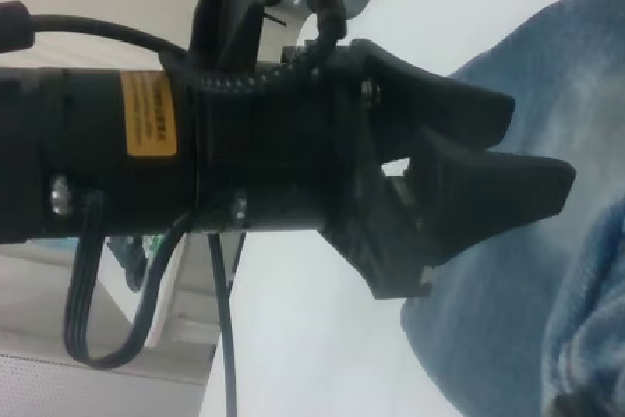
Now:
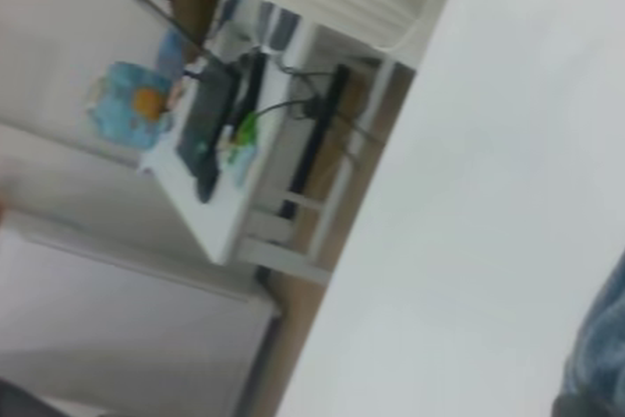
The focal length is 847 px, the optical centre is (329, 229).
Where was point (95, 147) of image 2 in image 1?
[36, 252]
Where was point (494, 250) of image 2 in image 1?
[319, 287]
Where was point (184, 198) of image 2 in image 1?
[119, 289]
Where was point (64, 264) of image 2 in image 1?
[16, 370]
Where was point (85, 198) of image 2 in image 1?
[31, 303]
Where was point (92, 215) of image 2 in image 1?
[40, 318]
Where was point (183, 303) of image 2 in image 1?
[138, 392]
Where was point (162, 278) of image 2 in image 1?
[115, 370]
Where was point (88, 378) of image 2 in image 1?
out of view
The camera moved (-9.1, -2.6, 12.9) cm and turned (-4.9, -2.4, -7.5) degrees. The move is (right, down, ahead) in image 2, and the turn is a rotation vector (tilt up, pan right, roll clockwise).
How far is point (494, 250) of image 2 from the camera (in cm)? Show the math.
Same point in image 1: (319, 287)
Lens distortion: small
Without the rotation = (319, 287) rotated by (4.9, 2.4, 7.5) degrees = (352, 215)
Disparity in x = 352 - 494 = -142 px
Pixels from centre = 352 - 329 = 23 px
Depth = (focal length × move right - pixels from centre × move ahead) / disparity = (847 × (-9.1) - 23 × 12.9) / (-142) = (-7707.7 - 296.7) / (-142) = -8004.4 / (-142) = 56.4 cm
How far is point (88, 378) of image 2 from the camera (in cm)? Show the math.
Same point in image 1: out of view, so can't triangulate
Estimated depth ≈ 291.0 cm
